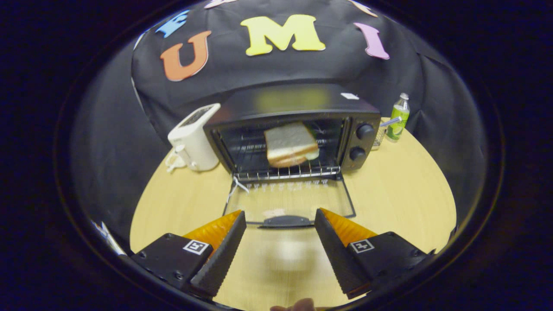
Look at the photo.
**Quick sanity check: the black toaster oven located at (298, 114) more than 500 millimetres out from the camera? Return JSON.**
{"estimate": false}

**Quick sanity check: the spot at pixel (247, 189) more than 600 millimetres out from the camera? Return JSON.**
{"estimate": false}

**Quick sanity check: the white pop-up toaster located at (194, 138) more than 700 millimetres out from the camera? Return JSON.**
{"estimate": false}

